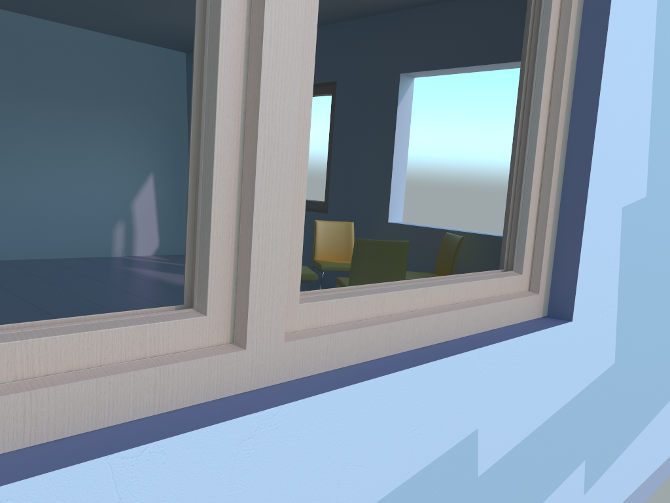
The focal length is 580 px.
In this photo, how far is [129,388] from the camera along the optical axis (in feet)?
2.28

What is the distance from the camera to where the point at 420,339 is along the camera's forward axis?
1.12 meters

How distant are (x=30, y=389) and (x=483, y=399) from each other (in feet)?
2.84

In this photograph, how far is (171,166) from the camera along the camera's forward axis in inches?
281

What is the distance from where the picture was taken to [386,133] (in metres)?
5.05

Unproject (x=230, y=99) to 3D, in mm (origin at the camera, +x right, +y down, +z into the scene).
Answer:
(-139, -202, 772)

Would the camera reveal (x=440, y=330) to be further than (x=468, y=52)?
No

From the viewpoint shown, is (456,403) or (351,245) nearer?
(456,403)

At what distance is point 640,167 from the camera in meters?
1.68

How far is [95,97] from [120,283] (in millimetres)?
2521

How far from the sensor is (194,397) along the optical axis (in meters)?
0.76

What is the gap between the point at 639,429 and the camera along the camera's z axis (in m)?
2.02

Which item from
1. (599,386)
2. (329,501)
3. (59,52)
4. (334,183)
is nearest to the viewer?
(329,501)

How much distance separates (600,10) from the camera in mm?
1395

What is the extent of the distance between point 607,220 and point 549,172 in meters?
0.26

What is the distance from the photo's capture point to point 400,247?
11.7 feet

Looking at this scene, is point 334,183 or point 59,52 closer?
point 334,183

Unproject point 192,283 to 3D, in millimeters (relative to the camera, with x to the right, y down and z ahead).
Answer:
(-203, 45, 822)

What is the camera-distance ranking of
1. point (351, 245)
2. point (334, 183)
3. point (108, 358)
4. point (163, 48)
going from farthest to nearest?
point (163, 48)
point (334, 183)
point (351, 245)
point (108, 358)

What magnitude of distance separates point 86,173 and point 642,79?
6006 mm

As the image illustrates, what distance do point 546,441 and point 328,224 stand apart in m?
3.58

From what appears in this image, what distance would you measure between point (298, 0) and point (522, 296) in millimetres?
912

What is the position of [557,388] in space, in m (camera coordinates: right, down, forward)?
(0.56, 0.34, 1.46)
